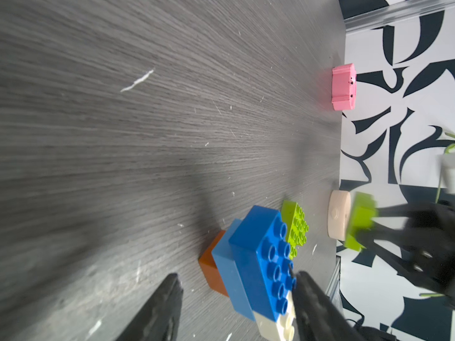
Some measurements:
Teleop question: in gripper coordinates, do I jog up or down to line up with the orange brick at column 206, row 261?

In the gripper frame, pointing straight at the orange brick at column 206, row 261 requires the gripper to move down.

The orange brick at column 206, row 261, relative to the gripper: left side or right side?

Pretty sure it's left.

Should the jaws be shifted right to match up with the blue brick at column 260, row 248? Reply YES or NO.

YES.

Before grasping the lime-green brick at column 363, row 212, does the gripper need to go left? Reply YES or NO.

NO.

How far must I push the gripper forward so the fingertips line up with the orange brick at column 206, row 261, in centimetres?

Still 4.6 cm.

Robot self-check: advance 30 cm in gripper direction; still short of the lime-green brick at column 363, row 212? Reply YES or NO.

NO.

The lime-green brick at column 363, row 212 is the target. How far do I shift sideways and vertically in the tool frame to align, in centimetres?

You'd move 15.1 cm to the right and 6.9 cm down.

